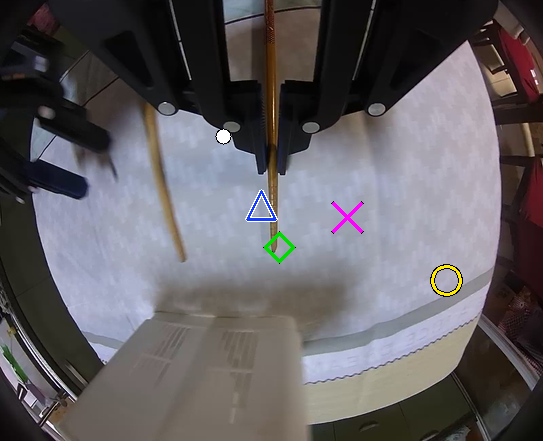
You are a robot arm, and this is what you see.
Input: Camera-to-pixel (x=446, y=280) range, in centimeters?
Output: 14.1
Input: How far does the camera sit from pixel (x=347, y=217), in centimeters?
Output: 13.4
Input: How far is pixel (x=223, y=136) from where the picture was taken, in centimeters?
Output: 12.7
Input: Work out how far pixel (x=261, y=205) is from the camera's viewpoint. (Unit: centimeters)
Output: 13.6
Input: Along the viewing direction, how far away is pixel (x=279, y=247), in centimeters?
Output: 14.1
